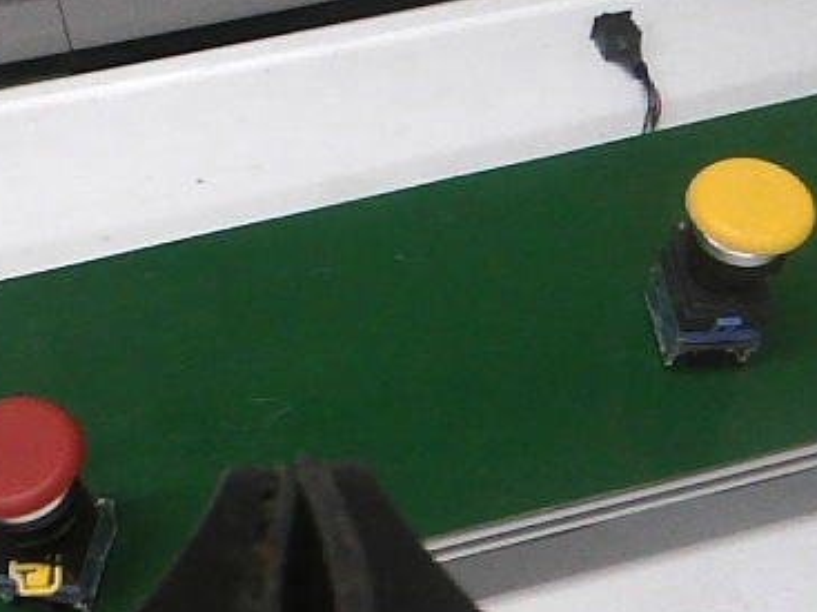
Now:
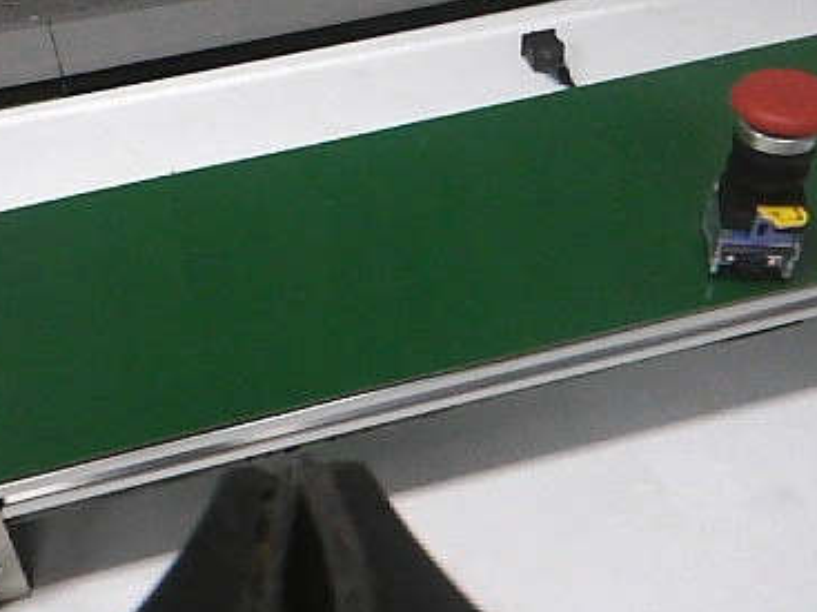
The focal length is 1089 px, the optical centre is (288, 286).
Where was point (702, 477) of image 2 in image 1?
[793, 597]
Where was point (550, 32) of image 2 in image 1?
[626, 14]
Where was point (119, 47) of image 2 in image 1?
[136, 21]
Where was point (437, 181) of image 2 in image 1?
[514, 251]
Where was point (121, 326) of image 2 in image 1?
[159, 435]
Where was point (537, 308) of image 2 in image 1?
[632, 431]
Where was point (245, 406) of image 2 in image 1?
hidden
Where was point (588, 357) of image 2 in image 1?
[688, 493]
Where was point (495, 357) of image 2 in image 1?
[585, 496]
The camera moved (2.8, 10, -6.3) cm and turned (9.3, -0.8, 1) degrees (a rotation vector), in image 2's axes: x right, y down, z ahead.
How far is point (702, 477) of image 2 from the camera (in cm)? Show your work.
Match in image 1: (793, 597)
Lens distortion: small
With the camera's turn undone = (793, 597) rotated by (-9.3, 0.8, -1) degrees = (851, 792)
Shift in y = 792 - 477 = 315 px
Pixels from centre = 792 - 286 = 506 px
Depth = (focal length * move down - pixels from centre * move ahead) / shift = (1089 * 10 - 506 * (-6.3)) / 315 = (10890 - (-3187.8)) / 315 = 14077.8 / 315 = 44.7 cm
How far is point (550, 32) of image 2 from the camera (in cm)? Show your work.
Match in image 1: (626, 14)
Lens distortion: small
With the camera's turn undone = (626, 14) rotated by (-9.3, 0.8, -1) degrees = (630, 189)
Shift in y = 189 - 32 = 157 px
Pixels from centre = 189 - 286 = -97 px
Depth = (focal length * move down - pixels from centre * move ahead) / shift = (1089 * 10 - (-97) * (-6.3)) / 157 = (10890 - 611.1) / 157 = 10278.9 / 157 = 65.5 cm
